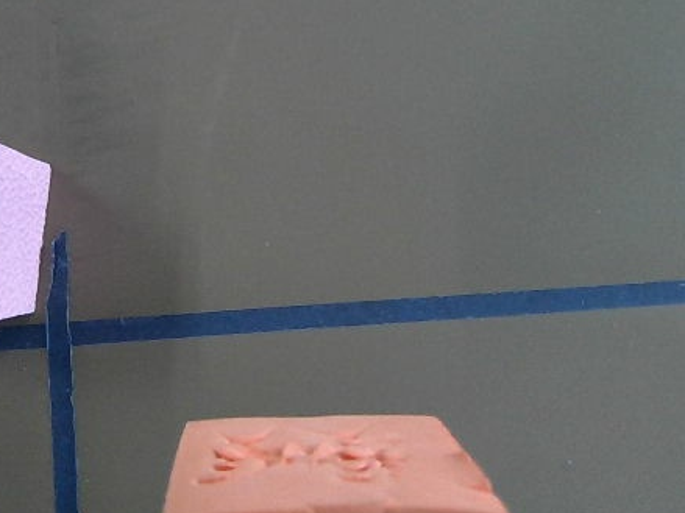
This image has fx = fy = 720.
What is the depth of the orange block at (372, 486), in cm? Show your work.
Real span: about 6.1 cm
Edge pixels: (167, 486), (492, 486)
Apparent span = 492 - 167 = 325 px
Distance from the camera = focal length * real span / apparent span = 720 * 6.1 / 325 = 13.5 cm
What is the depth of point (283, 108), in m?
0.300
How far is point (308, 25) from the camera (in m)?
0.304
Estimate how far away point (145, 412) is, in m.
0.287
